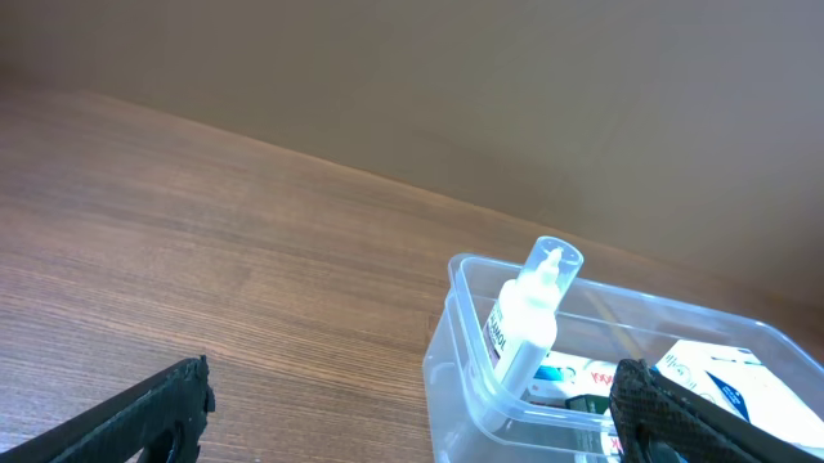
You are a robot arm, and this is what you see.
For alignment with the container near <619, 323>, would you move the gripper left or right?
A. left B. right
B
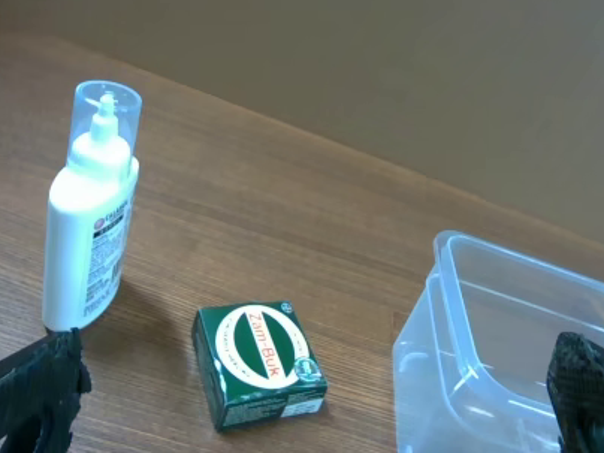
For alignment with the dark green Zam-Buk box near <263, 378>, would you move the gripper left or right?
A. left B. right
A
